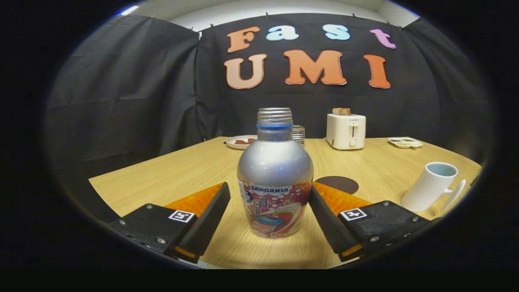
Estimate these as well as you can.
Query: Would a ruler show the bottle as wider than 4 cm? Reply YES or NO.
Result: YES
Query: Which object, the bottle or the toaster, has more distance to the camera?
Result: the toaster
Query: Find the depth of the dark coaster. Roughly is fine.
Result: about 26 cm
